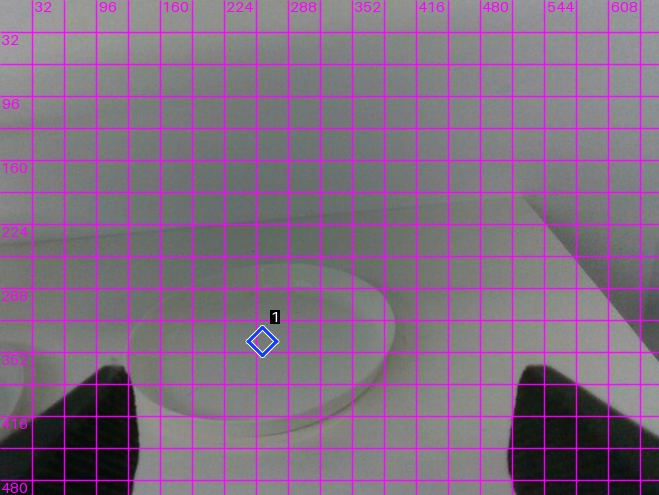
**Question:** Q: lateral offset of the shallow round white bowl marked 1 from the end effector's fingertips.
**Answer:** 2.6 centimetres to the left

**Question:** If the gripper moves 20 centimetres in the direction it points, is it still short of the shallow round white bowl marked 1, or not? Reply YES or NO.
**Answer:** YES

